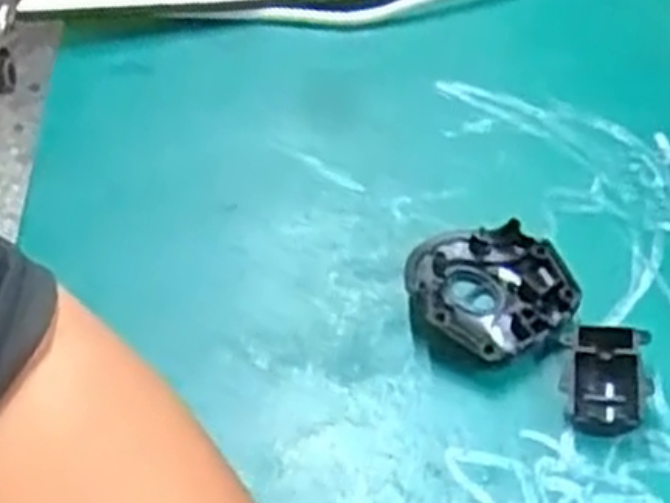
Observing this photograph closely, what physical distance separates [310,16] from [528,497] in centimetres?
27.2

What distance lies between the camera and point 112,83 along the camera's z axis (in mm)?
495

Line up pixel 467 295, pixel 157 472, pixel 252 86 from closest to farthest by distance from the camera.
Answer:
1. pixel 157 472
2. pixel 467 295
3. pixel 252 86

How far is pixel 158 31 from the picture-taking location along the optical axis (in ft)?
1.721

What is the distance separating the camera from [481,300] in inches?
15.44

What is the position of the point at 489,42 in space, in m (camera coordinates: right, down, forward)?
(0.071, -0.096, 0.505)

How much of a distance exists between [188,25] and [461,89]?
13.7 cm

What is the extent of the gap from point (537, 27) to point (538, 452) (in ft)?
0.790

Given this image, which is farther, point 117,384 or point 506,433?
point 506,433

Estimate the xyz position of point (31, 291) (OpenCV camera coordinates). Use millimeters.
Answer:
(-80, 10, 296)

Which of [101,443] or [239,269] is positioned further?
[239,269]

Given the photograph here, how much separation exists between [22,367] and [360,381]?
124 millimetres

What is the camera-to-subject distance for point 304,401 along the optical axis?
0.369 m

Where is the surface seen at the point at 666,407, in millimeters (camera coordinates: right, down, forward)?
(107, 51, 352)

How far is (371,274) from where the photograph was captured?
40.6 cm

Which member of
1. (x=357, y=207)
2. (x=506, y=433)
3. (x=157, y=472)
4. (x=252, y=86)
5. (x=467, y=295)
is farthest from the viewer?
(x=252, y=86)

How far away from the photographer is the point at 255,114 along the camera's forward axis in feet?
1.580

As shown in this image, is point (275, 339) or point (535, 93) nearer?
point (275, 339)

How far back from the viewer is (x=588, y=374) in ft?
1.180

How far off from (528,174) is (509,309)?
3.21 inches

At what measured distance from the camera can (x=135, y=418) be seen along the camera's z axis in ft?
0.952

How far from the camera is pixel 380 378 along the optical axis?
0.371 meters

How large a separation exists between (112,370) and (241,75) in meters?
0.229
